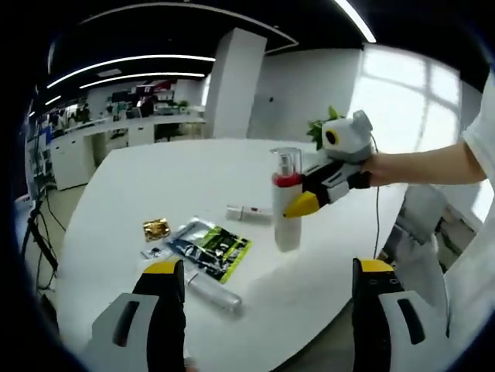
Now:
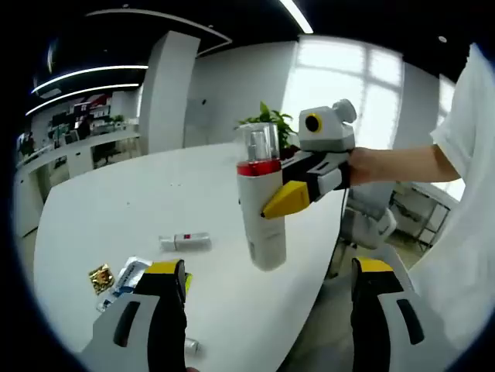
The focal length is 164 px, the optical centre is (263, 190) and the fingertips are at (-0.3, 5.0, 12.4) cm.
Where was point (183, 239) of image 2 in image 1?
[250, 211]
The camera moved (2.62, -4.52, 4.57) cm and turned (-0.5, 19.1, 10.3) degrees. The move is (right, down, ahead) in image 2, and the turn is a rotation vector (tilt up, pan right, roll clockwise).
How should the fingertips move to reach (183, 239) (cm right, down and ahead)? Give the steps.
In image 1: (250, 211)
Lens distortion: too large to triangulate
Estimated depth ≈ 31.7 cm
Right of the camera ≈ -17.4 cm
Down from the camera ≈ 10.7 cm
Offset = (right, down, depth) - fingertips = (-17.4, 10.7, 31.7) - (-0.3, 5.0, 12.4) = (-17.1, 5.7, 19.3) cm
Is that point where the fingertips would close? no
